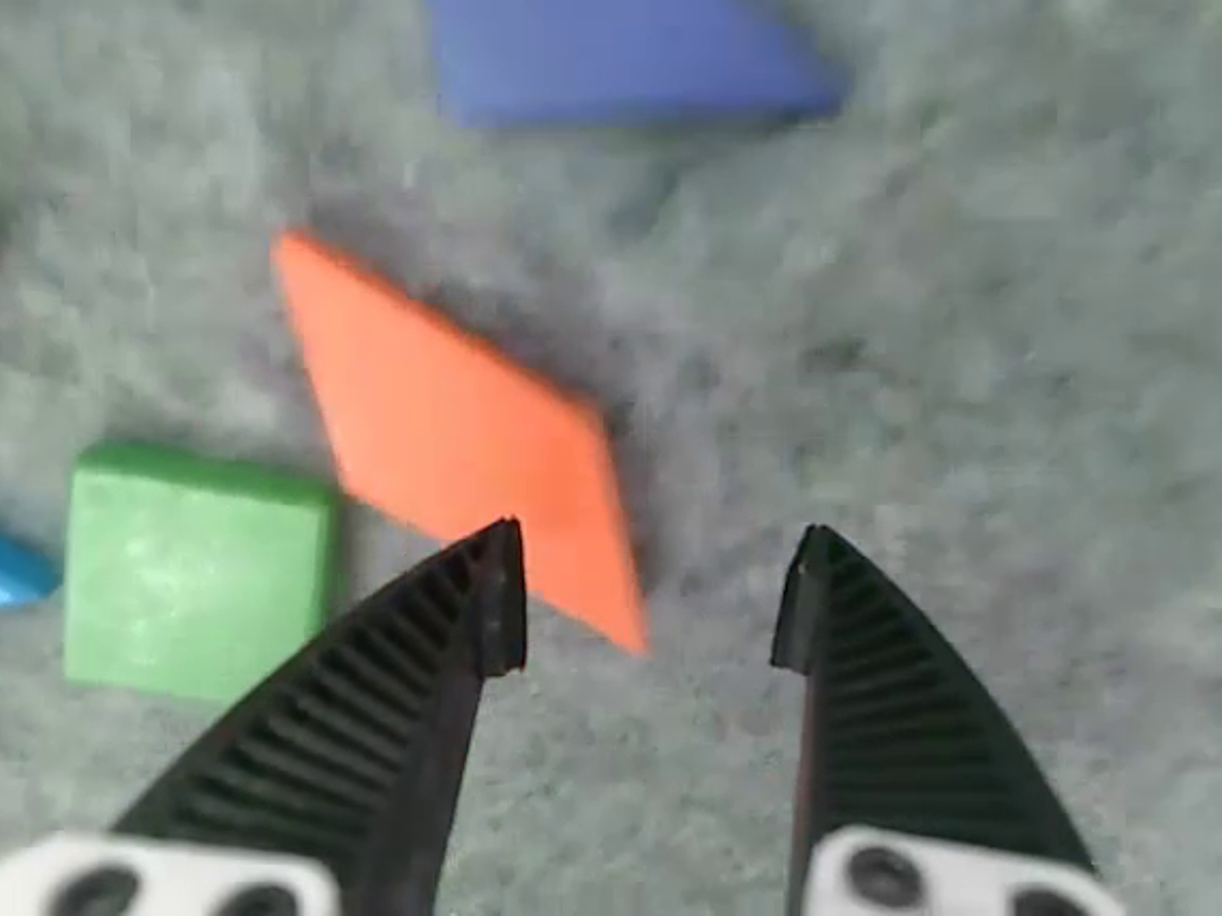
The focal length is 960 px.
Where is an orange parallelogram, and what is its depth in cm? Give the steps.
Position in the image: (454, 435)
Opposite edges: (413, 525), (512, 360)
Size in the image = √((512 − 413)² + (525 − 360)²) = 192 px
Real size ≈ 2.6 cm
Distance = focal length × real size ÷ size in the image = 960 × 2.6 ÷ 192 = 13.0 cm
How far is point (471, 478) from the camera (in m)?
0.128
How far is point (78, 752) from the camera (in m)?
0.157
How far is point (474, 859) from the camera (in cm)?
16.4
